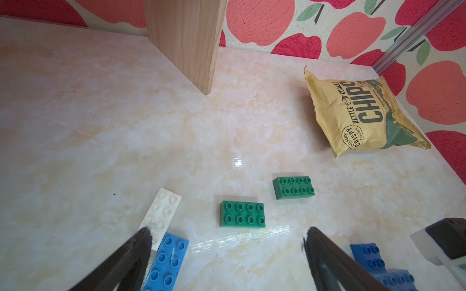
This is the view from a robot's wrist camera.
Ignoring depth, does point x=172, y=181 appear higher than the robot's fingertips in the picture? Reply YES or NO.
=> YES.
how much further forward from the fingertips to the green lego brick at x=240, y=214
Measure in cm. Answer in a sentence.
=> Only counting the approach direction, the green lego brick at x=240, y=214 is forward of the fingertip plane by 10 cm.
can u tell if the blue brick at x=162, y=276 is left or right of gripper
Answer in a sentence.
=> Relative to the gripper, the blue brick at x=162, y=276 is on the left.
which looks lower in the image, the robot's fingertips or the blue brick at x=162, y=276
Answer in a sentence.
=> In the image, the blue brick at x=162, y=276 appears lower than the robot's fingertips.
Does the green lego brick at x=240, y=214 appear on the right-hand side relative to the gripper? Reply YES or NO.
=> YES.
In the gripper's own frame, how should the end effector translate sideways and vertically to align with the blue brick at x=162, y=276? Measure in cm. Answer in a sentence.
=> Aligning the claw with the blue brick at x=162, y=276 in the gripper's frame takes 8 cm left and 12 cm down.
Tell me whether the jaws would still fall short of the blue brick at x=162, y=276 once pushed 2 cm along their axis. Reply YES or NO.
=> YES.
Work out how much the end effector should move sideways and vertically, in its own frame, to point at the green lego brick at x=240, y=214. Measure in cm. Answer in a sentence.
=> To center the green lego brick at x=240, y=214 on the tool axis, the gripper moves 1 cm right and 10 cm down.
